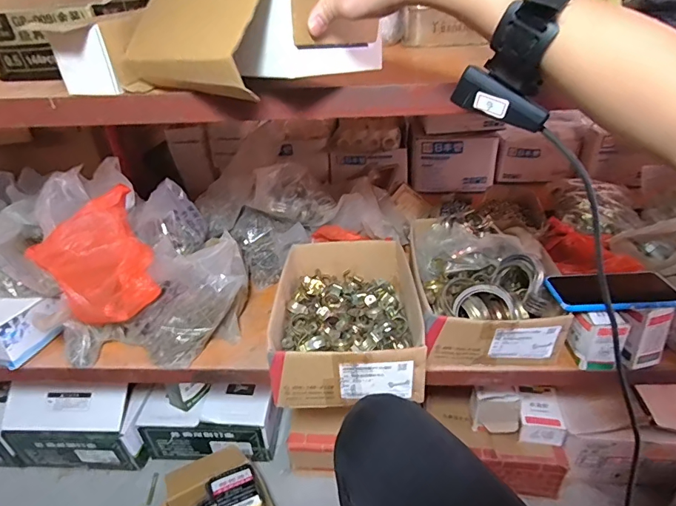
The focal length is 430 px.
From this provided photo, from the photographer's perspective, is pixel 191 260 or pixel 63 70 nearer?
pixel 63 70

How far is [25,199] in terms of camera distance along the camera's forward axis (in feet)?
2.43

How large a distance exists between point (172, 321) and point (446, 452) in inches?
16.86

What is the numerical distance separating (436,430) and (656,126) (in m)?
0.33

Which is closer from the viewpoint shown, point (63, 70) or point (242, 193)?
point (63, 70)

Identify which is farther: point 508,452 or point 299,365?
point 508,452

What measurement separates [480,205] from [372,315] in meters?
0.45

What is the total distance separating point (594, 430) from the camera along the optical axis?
2.299ft

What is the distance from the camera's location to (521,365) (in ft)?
2.02

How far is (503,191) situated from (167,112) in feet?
2.63

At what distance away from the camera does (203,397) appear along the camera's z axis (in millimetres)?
854

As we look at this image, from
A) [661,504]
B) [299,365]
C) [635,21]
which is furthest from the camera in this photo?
[661,504]

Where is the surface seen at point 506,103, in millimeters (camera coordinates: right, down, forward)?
(122, -109, 311)

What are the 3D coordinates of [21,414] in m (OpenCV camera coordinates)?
(-0.607, 0.311, 0.837)

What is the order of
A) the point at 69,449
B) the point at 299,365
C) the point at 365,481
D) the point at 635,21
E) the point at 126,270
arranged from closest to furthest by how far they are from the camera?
1. the point at 635,21
2. the point at 365,481
3. the point at 299,365
4. the point at 126,270
5. the point at 69,449

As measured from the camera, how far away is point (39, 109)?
43.8cm

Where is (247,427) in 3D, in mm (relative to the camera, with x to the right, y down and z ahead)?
(-168, 324, 804)

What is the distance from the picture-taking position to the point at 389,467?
418 millimetres

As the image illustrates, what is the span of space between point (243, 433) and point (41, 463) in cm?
42.9

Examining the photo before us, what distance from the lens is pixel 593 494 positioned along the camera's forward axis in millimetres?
741

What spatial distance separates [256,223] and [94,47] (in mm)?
431

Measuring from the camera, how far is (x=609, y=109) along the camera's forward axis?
265 mm

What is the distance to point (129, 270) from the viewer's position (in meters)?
0.62
